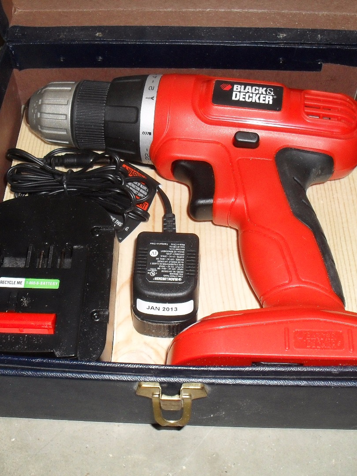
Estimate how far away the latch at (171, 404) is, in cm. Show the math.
Edge pixels: (136, 393), (207, 394)
True size ≈ 3.5 cm
Size in pixels = √((207 − 136)² + (394 − 393)²) = 71 px
Focal length ≈ 640 px
Depth = focal length × true size ÷ size in pixels = 640 × 3.5 ÷ 71 = 31.5 cm
